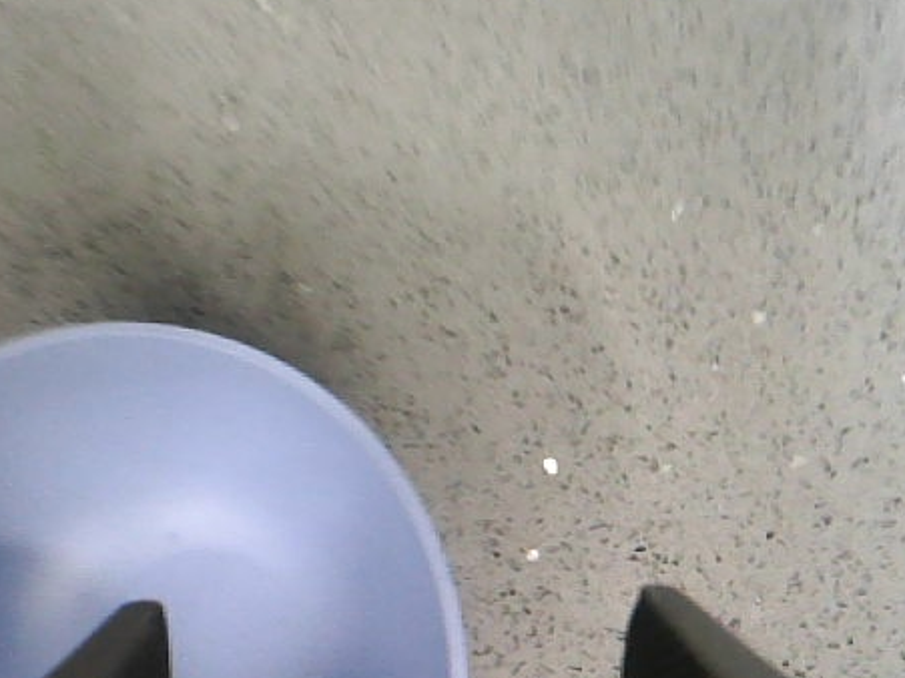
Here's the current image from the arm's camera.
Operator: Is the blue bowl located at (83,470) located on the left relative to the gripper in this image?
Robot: yes
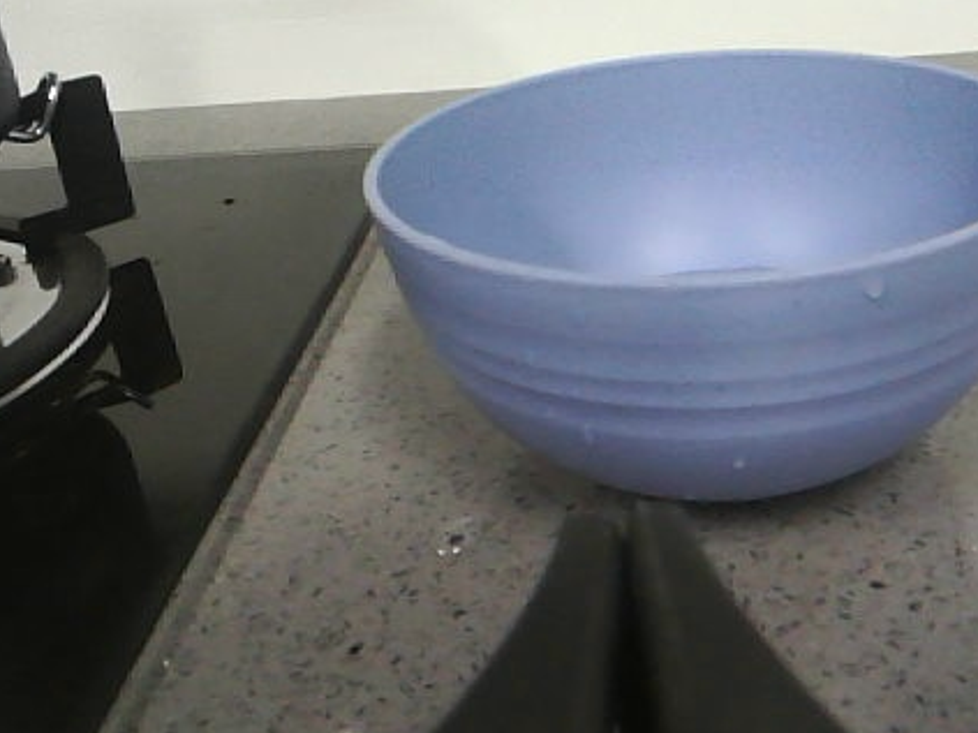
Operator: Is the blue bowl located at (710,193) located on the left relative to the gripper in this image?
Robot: no
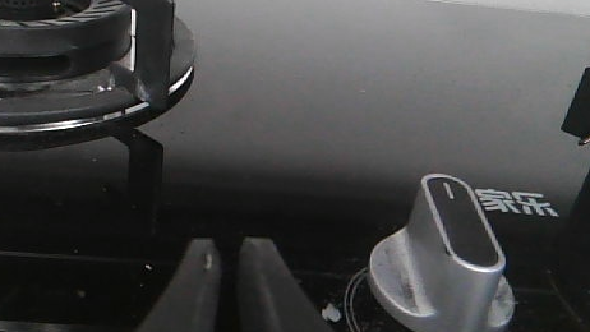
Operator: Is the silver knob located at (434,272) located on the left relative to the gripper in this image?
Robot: no
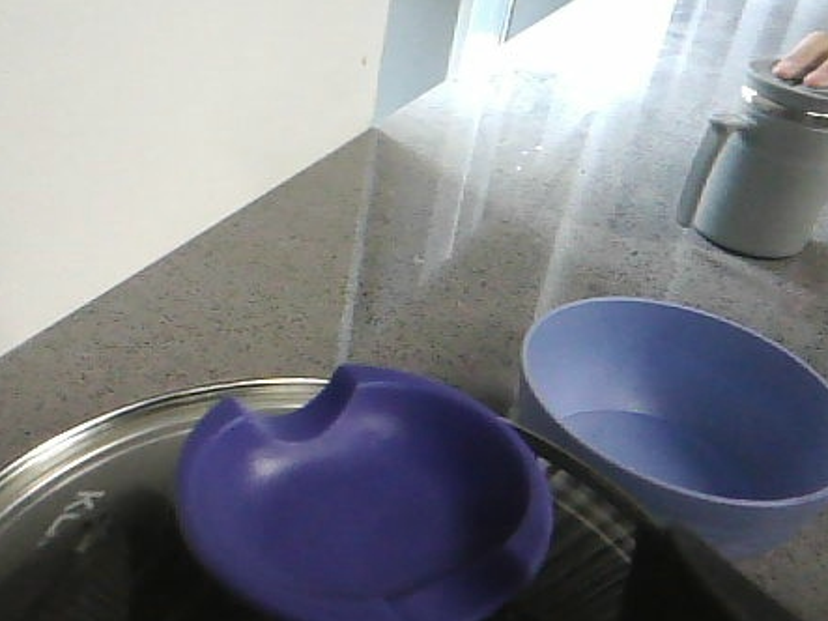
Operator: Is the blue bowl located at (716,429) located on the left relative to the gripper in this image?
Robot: no
